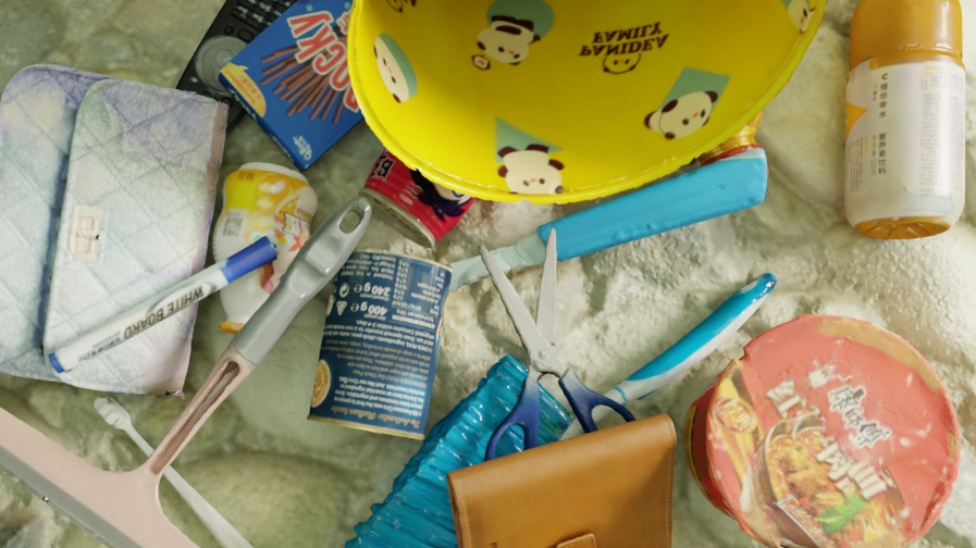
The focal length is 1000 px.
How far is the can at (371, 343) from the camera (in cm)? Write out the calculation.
Edge pixels: (397, 253), (365, 430)
Real size across the line of sight ≈ 11.3 cm
Size in pixels = √((397 - 365)² + (430 - 253)²) = 180 px
Distance = focal length × real size / size in pixels = 1000 × 11.3 / 180 = 62.8 cm
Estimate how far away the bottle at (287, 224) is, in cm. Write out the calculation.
Edge pixels: (274, 163), (237, 333)
Real size across the line of sight ≈ 11.2 cm
Size in pixels = √((274 - 237)² + (333 - 163)²) = 174 px
Distance = focal length × real size / size in pixels = 1000 × 11.2 / 174 = 64.4 cm
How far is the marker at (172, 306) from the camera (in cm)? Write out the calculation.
Edge pixels: (52, 365), (274, 244)
Real size across the line of sight ≈ 15.0 cm
Size in pixels = √((274 - 52)² + (365 - 244)²) = 253 px
Distance = focal length × real size / size in pixels = 1000 × 15.0 / 253 = 59.3 cm
